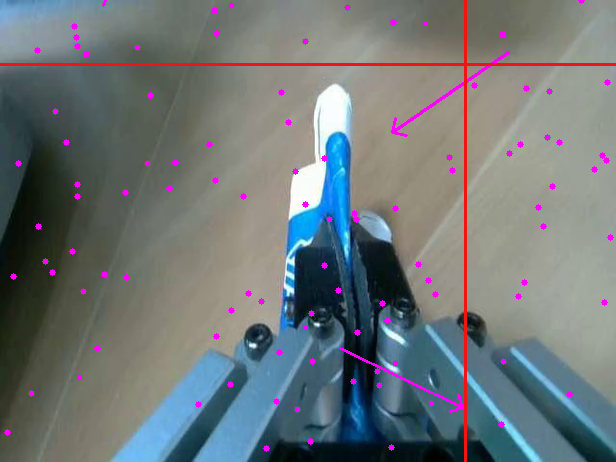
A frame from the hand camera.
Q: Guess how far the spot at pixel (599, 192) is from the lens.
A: About 20.6 cm.
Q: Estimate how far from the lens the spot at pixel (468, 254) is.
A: Maybe 19.7 cm.
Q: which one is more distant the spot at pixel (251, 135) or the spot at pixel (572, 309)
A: Farther: the spot at pixel (251, 135)
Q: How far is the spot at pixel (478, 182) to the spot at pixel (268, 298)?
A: It's about 16.3 cm.
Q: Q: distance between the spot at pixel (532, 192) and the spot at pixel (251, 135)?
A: 22.5 cm or so.
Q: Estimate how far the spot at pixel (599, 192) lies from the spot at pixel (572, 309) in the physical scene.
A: I get 8.1 cm.
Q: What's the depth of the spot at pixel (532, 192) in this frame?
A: Close to 21.4 cm.
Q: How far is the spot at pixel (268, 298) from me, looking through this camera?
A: Its depth is about 20.1 cm.
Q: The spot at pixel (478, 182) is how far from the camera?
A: Maybe 22.5 cm.
